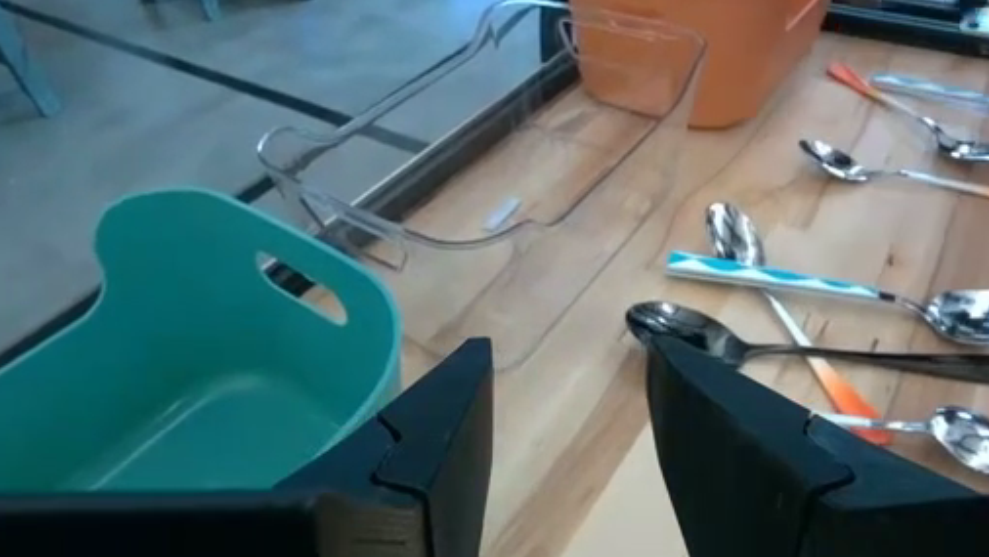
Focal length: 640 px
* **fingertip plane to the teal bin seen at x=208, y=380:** 206 millimeters.
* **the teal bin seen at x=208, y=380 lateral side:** Left.
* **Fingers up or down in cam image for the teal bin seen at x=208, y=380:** Down.
